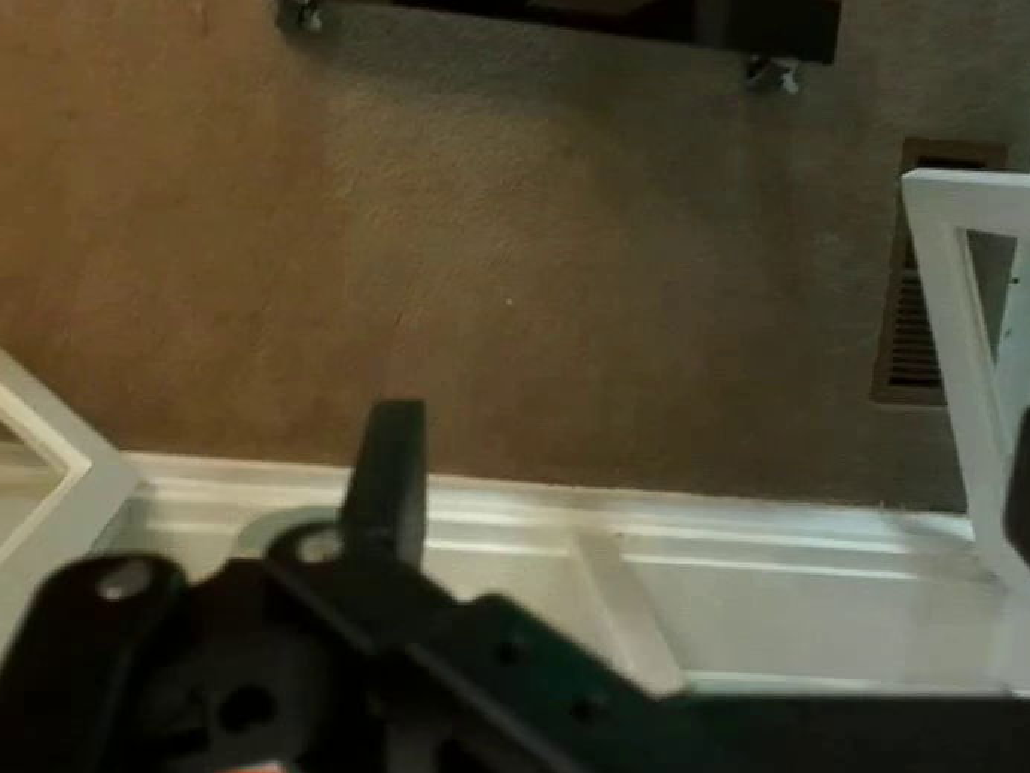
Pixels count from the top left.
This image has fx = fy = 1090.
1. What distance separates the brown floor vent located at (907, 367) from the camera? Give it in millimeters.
1429 millimeters from the camera.
